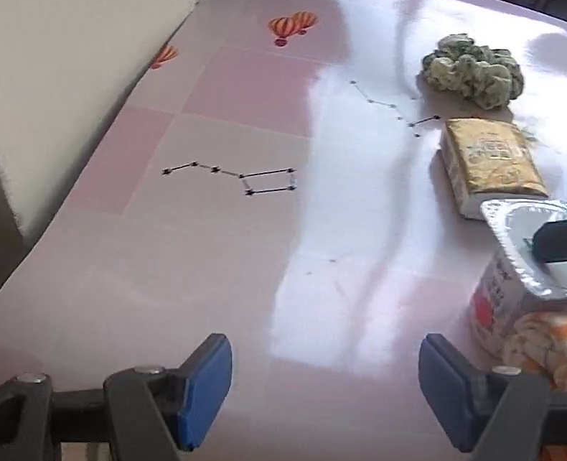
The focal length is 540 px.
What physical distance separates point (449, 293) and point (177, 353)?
146mm

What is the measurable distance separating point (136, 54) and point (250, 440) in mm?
286

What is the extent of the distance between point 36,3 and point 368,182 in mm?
221

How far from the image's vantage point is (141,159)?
326 millimetres

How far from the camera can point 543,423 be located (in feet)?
0.253

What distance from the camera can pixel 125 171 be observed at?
12.47 inches

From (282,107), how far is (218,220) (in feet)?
0.384

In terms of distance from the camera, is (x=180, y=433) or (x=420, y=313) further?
(x=420, y=313)

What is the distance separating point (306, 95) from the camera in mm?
385

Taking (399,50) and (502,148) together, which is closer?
(502,148)

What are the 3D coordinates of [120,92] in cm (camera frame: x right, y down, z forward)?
(-11.9, -9.9, 36.7)

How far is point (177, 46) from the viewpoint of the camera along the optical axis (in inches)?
16.32

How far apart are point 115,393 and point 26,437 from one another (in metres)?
0.021

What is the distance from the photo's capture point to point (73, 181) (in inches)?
13.13

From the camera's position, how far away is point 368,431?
0.224m

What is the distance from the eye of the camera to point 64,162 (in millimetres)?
317

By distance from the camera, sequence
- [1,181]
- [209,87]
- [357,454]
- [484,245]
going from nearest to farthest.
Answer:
1. [357,454]
2. [1,181]
3. [484,245]
4. [209,87]

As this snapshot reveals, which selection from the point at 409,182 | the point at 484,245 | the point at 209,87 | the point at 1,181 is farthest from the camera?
the point at 209,87

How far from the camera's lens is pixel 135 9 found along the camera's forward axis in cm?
34.8

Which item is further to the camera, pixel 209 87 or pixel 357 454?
pixel 209 87

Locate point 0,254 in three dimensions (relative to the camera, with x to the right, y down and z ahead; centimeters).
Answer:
(-18.5, 1.6, 31.3)

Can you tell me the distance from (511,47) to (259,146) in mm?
295

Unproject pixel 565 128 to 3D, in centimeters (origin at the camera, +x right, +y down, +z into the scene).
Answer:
(23.1, -8.4, 39.2)
